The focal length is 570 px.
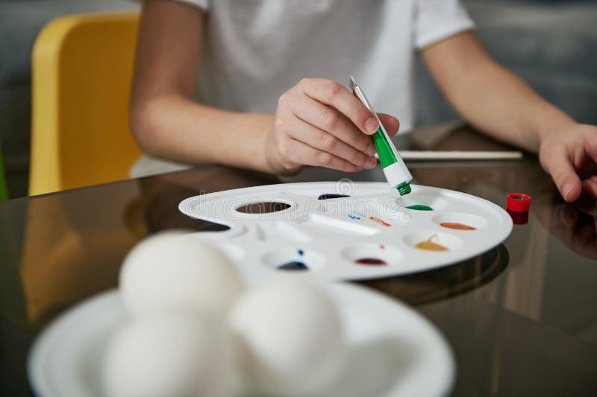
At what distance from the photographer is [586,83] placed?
1951mm

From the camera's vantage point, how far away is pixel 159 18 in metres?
0.76

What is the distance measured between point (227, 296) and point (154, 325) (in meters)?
0.04

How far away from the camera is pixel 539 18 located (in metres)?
1.93

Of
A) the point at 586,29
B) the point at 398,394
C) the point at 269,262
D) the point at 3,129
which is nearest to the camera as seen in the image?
the point at 398,394

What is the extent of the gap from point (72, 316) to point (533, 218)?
0.39 m

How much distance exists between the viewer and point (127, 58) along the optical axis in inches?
40.2

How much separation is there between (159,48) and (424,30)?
441 millimetres

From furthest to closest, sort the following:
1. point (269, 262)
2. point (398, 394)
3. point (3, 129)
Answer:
point (3, 129), point (269, 262), point (398, 394)

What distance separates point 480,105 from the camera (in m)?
0.83

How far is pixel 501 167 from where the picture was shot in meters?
0.66

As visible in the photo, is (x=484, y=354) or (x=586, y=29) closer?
(x=484, y=354)

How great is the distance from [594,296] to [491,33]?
181cm

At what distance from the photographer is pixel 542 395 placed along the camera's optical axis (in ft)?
0.89

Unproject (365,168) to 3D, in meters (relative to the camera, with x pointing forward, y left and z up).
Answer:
(0.58, -0.07, 0.03)

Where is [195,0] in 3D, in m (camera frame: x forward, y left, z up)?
(0.78, 0.14, 0.27)

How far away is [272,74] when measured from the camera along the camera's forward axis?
91 centimetres

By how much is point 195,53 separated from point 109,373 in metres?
0.64

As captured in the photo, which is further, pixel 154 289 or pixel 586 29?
pixel 586 29

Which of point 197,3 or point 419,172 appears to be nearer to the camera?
point 419,172

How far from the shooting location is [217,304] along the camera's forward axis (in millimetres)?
249

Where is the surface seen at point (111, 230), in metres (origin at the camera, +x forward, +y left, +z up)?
(0.46, 0.15, -0.03)

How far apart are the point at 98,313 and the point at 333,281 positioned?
14 centimetres
